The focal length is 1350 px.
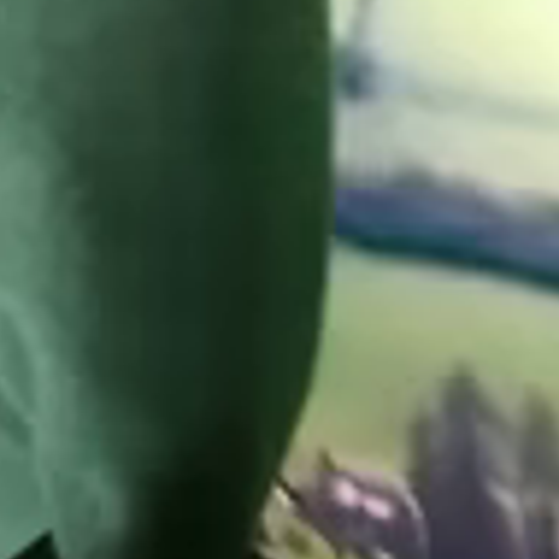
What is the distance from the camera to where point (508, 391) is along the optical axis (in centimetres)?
15.1

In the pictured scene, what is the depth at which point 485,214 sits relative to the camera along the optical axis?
14.5 cm

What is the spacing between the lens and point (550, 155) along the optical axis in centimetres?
13.6

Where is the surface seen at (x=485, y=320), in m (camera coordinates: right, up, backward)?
(0.022, -0.005, -0.150)

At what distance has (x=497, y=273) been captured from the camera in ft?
0.480

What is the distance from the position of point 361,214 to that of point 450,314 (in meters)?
0.016

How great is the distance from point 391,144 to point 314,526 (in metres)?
0.062

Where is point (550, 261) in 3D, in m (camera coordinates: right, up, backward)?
(0.027, 0.002, -0.140)

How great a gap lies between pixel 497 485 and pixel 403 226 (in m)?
0.032

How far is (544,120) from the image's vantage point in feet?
0.443

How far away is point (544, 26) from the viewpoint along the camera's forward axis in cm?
13.1

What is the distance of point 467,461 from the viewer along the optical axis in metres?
0.159

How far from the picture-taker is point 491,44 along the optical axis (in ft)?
0.447

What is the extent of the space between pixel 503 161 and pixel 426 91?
0.037 ft

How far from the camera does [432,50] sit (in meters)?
0.142

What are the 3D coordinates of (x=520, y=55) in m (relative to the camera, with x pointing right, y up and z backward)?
(0.023, 0.021, -0.134)
